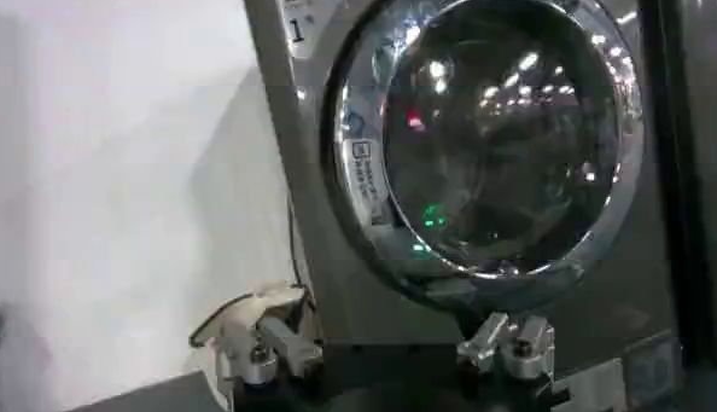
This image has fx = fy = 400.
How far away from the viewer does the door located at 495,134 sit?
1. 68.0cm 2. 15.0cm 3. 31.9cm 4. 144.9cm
1
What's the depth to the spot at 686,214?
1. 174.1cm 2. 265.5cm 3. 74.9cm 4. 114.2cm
3
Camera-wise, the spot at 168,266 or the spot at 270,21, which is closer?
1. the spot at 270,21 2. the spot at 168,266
1
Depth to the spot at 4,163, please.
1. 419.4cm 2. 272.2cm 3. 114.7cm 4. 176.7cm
3
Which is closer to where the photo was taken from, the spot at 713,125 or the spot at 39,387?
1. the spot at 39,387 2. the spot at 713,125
2
